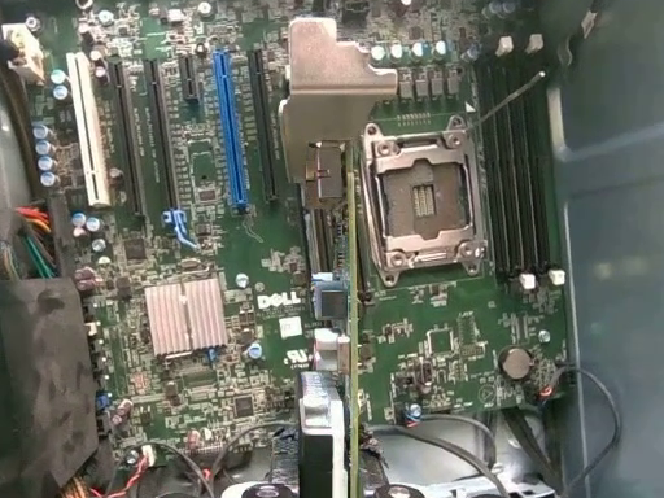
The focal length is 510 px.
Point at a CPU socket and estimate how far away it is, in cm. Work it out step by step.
Position in the image: (420, 188)
Endpoints: (414, 135), (429, 266)
Apparent size = √((429 - 414)² + (266 - 135)²) = 132 px
True size ≈ 8.3 cm
Distance = focal length · true size / apparent size = 510 · 8.3 / 132 = 32.1 cm
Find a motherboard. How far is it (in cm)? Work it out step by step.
Position in the image: (210, 266)
Endpoints: (58, 233), (547, 165)
Apparent size = √((547 - 58)² + (233 - 165)²) = 494 px
True size ≈ 30.8 cm
Distance = focal length · true size / apparent size = 510 · 30.8 / 494 = 31.8 cm
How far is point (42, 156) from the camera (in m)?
0.296
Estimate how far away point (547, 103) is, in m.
0.332
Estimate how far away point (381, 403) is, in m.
0.333
